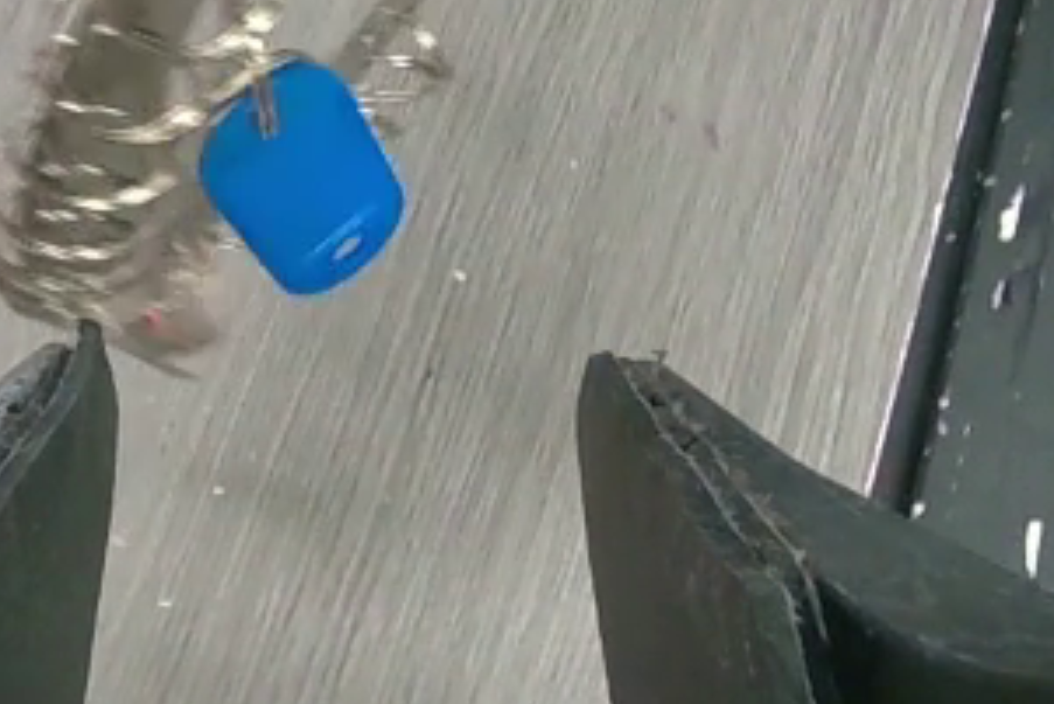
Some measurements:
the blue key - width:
2 cm.
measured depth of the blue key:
18 cm.
